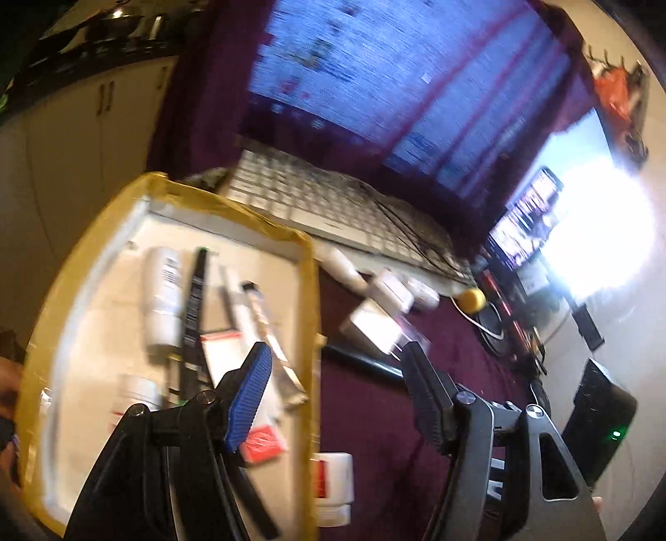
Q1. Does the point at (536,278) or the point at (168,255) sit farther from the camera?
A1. That would be the point at (536,278).

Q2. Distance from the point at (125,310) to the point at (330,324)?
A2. Estimated: 18.6 cm.

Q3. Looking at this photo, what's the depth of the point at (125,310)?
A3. That's 14.7 cm.

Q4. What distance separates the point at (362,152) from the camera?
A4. 31.5 cm, roughly.

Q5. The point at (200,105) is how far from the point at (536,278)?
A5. About 50.8 cm, straight-line.

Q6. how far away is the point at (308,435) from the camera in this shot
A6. The point at (308,435) sits about 14.1 cm away.

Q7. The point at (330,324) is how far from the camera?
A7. 24.5 cm or so.

